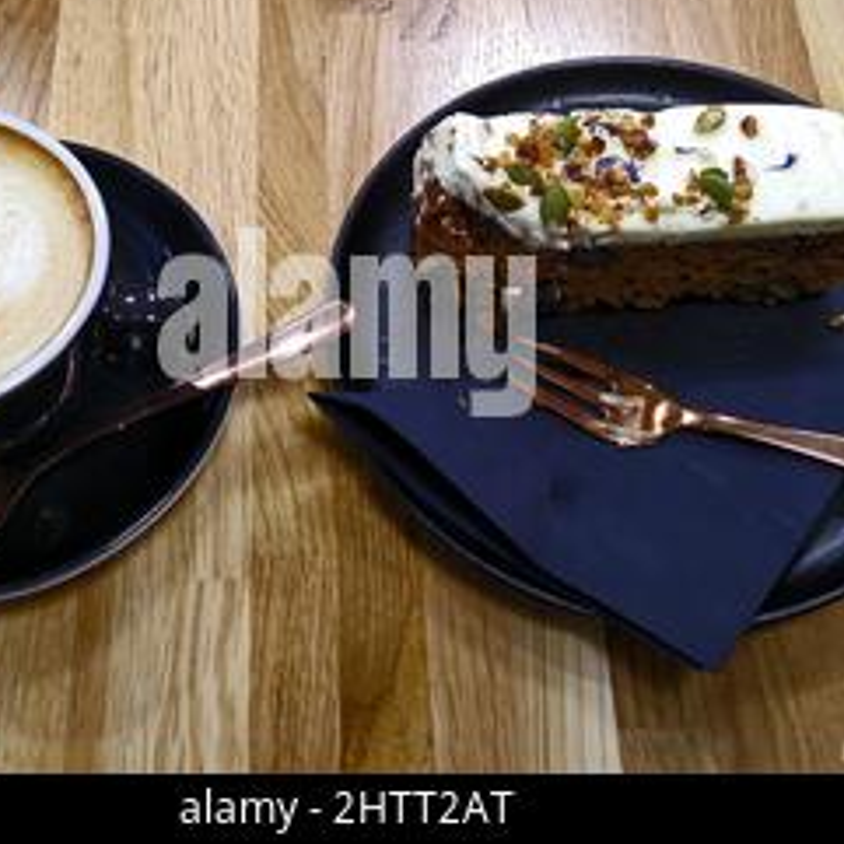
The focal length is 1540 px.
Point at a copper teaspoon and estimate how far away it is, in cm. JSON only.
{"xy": [5, 488], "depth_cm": 41.2}
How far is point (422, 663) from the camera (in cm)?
41.3
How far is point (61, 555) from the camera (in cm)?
40.4
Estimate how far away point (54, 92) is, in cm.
51.3
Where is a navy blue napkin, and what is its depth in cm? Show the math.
Position in the image: (653, 499)
Edge pixels: (316, 400), (835, 485)
Apparent span = sqrt((835 - 316)**2 + (485 - 400)**2) = 526 px
True span ~ 13.8 cm
Distance from the camera = focal length * true span / apparent span = 1540 * 13.8 / 526 = 40.4 cm
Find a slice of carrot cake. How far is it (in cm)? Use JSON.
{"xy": [653, 201], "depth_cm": 42.9}
